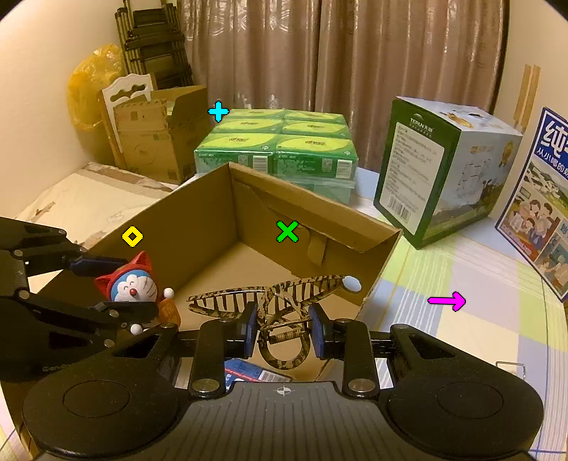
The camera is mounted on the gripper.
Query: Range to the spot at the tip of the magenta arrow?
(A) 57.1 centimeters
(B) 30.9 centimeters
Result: B
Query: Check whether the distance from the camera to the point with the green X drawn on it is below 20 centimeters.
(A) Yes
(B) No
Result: B
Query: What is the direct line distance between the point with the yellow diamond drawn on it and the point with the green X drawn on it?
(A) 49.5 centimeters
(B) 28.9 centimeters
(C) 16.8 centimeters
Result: C
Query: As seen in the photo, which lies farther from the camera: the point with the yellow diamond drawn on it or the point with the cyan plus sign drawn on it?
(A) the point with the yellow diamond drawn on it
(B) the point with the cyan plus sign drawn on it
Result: B
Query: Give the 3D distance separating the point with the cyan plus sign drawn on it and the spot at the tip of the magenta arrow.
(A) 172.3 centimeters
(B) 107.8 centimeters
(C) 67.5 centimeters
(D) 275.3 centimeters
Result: A
